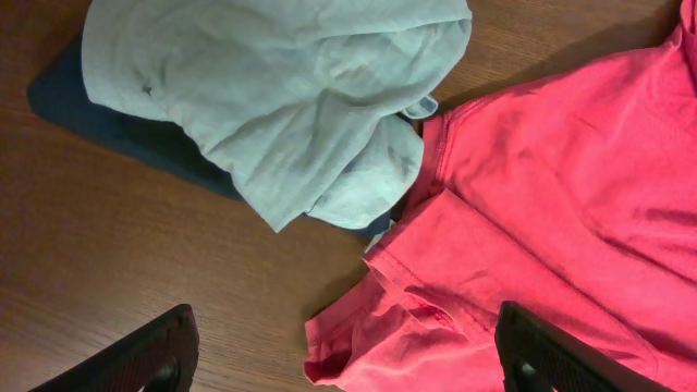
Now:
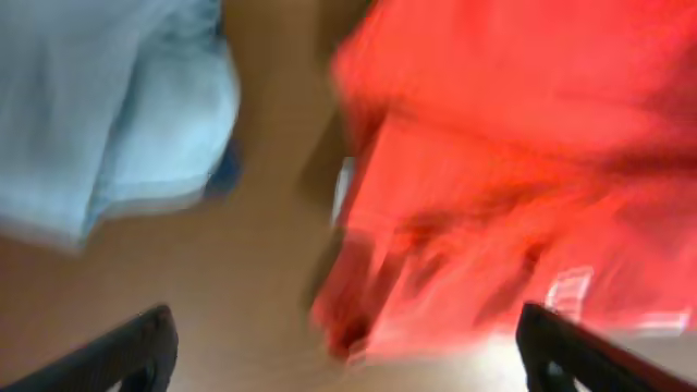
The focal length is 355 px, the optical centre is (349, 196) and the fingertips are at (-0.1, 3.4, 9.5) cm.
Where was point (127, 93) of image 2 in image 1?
[365, 146]
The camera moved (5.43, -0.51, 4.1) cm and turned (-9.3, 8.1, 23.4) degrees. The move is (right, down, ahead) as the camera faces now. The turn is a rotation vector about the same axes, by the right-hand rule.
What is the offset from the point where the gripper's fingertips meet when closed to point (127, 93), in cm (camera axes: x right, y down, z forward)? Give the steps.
Same point in image 1: (365, 146)
Lens distortion: small
Without the rotation = (365, 146) rotated by (9.3, -8.1, -23.4) degrees = (281, 94)
Shift in x = 281 - 127 = 154 px
Pixels from centre = 281 - 349 = -68 px
Depth = (focal length * move right - pixels from centre * move ahead) / shift = (355 * 5.43 - (-68) * 4.1) / 154 = (1927.65 - (-278.8)) / 154 = 2206.45 / 154 = 14.3 cm
Right of the camera ~ -9.0 cm
Down from the camera ~ -4.3 cm
Offset = (right, down, depth) - fingertips = (-9.0, -4.3, 14.3) - (-0.1, 3.4, 9.5) = (-8.9, -7.7, 4.8) cm
Between the fingers? no
